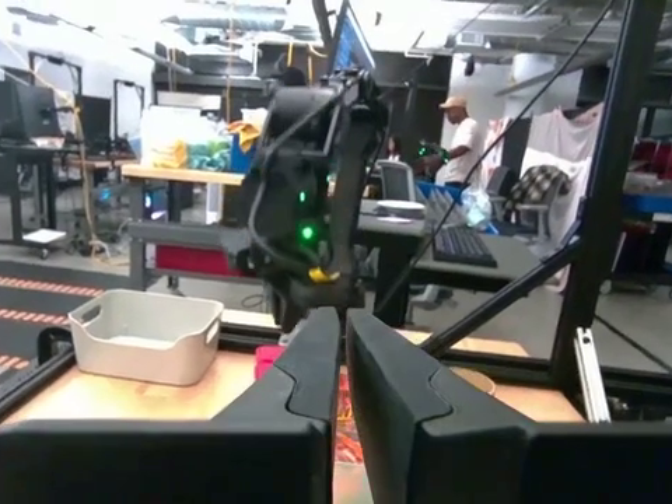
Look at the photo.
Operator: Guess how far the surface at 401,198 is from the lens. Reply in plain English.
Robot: 2.15 m from the camera.
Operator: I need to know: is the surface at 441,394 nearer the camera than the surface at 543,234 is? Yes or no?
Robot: Yes
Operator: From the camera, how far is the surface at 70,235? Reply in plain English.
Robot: 3.96 m from the camera.
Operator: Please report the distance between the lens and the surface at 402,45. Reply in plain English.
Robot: About 4.74 m.
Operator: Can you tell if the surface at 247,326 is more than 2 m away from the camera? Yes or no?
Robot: No
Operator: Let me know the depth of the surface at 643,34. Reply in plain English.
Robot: Roughly 0.62 m from the viewpoint.
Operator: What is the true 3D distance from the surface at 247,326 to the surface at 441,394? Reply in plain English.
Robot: About 0.75 m.
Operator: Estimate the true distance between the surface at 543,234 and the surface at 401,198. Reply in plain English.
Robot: Straight line: 2.66 m.
